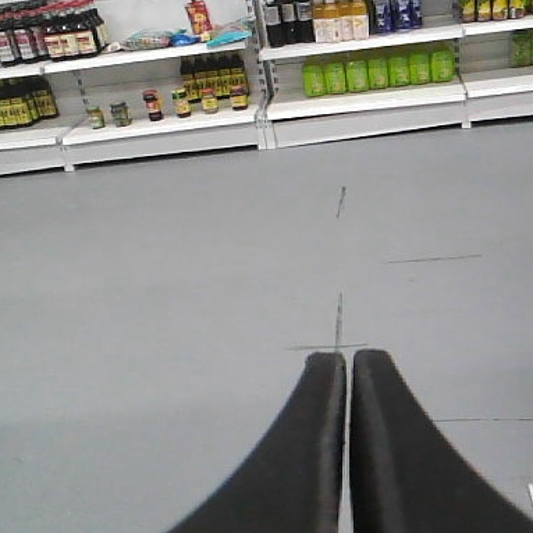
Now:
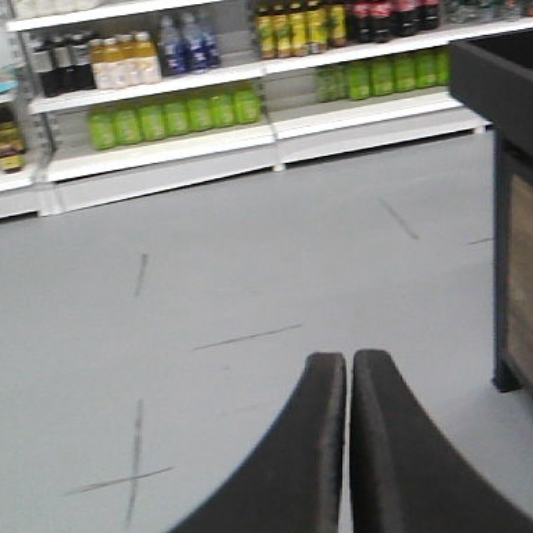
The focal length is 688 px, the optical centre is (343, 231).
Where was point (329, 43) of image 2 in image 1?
[528, 9]
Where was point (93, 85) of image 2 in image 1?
[312, 38]
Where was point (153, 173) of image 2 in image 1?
[354, 120]
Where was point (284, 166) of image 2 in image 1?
[471, 124]
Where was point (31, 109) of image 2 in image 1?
[259, 56]
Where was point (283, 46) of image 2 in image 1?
[483, 10]
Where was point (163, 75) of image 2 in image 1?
[371, 33]
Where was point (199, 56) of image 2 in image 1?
[405, 16]
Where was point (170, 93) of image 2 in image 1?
[375, 50]
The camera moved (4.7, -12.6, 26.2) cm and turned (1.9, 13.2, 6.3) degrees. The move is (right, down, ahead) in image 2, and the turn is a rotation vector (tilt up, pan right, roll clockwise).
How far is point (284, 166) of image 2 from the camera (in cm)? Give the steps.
Match in image 1: (471, 124)
Lens distortion: small
Without the rotation = (471, 124) rotated by (-1.9, -13.2, -6.3) degrees = (300, 144)
Shift in y = 144 - 166 = -22 px
Pixels from centre = 144 - 231 = -87 px
Depth = (focal length * move down - pixels from centre * move ahead) / shift = (688 * (-12.6) - (-87) * 26.2) / (-22) = (-8668.8 - (-2279.4)) / (-22) = -6389.4 / (-22) = 290.4 cm
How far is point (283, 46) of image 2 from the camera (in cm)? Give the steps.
Match in image 1: (483, 10)
Lens distortion: small
Without the rotation = (483, 10) rotated by (-1.9, -13.2, -6.3) degrees = (299, 33)
Shift in x = 299 - 283 = 16 px
Pixels from centre = 299 - 343 = -44 px
Depth = (focal length * move right - pixels from centre * move ahead) / shift = (688 * 4.7 - (-44) * 26.2) / 16 = (3233.6 - (-1152.8)) / 16 = 4386.4 / 16 = 274.1 cm
